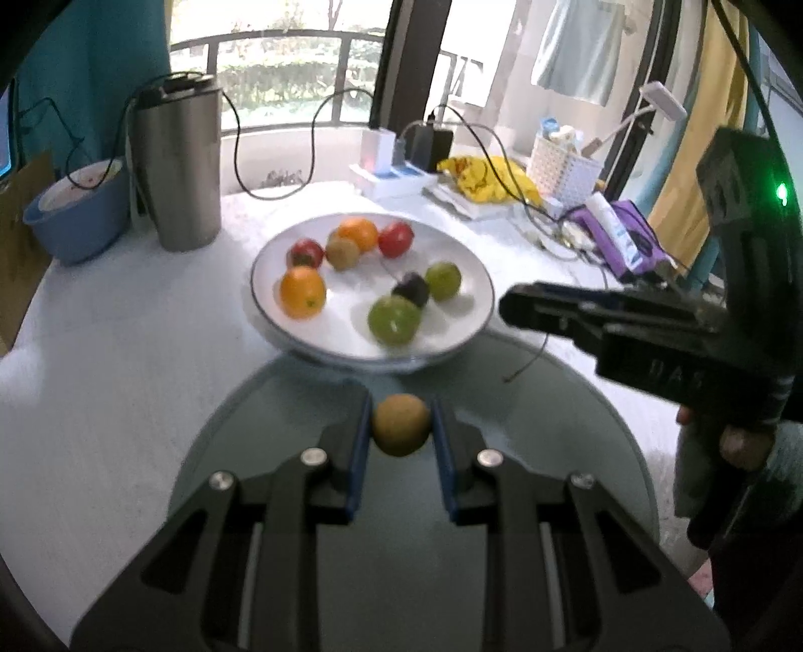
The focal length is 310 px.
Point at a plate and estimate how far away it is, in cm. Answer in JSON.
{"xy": [311, 346], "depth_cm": 15.7}
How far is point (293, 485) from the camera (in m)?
0.067
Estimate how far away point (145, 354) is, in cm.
16.1
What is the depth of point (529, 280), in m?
0.299
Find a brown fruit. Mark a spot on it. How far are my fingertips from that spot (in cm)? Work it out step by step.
Where the fingertips would meet: pixel (397, 402), depth ~ 13.1 cm
Brown fruit: pixel (401, 424), depth ~ 10.6 cm
Forward = object depth - fingertip depth = 10.6 - 13.1 = -2.5 cm
Right of the fingertips ~ 0.1 cm
Down from the fingertips ~ 0.2 cm
Distance = sqrt(forward**2 + right**2 + down**2) = sqrt((-2.5)**2 + 0.1**2 + 0.2**2) = 2.5 cm
